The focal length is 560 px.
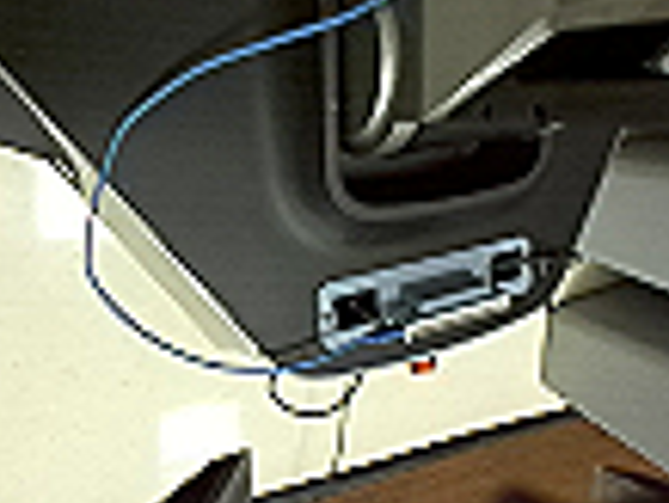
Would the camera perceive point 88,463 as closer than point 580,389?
Yes

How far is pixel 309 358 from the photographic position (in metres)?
0.418

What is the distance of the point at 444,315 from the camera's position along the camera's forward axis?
1.441ft

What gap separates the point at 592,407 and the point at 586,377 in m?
0.060

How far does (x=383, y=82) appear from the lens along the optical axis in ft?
1.079

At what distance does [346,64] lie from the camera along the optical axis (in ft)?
1.140

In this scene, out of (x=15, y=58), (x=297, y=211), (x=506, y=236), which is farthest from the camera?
(x=506, y=236)

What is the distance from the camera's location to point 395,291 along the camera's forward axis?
44.9 centimetres

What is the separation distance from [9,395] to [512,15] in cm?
67.9

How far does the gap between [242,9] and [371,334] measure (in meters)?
0.244

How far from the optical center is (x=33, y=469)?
0.702m

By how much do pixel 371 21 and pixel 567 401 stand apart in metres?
1.008

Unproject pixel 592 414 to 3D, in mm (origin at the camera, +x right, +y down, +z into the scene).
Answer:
(491, 310, 1067)

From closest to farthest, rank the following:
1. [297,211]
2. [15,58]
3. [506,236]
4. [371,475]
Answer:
1. [15,58]
2. [297,211]
3. [506,236]
4. [371,475]

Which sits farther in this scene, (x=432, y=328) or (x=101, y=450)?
(x=101, y=450)

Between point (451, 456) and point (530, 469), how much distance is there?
0.690ft

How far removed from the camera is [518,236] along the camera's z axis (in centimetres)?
50.8

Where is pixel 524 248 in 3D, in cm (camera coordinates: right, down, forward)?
(17.5, -0.3, 51.4)

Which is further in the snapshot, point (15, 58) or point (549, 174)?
point (549, 174)

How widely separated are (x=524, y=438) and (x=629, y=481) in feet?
3.709

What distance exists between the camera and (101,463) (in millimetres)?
738

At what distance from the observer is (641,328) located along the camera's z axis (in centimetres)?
98.9

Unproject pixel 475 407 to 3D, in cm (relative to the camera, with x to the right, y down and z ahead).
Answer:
(26.9, 29.9, 106.8)
